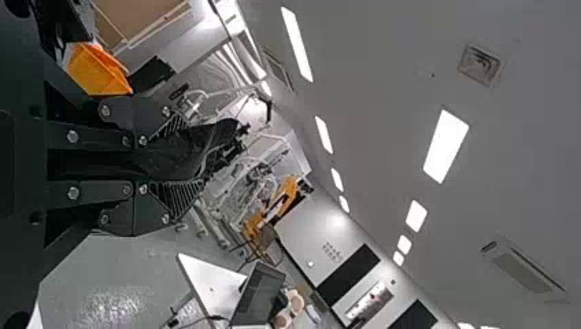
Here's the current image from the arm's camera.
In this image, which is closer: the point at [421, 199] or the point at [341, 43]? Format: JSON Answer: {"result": "point at [341, 43]"}
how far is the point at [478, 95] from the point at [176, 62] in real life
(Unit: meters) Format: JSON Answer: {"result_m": 4.67}
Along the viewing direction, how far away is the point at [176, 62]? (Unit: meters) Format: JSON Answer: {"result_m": 5.13}
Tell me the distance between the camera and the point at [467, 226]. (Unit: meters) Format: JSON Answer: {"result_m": 3.82}
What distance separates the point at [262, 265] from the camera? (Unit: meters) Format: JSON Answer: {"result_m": 1.12}
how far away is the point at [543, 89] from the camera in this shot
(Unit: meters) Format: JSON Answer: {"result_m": 1.80}
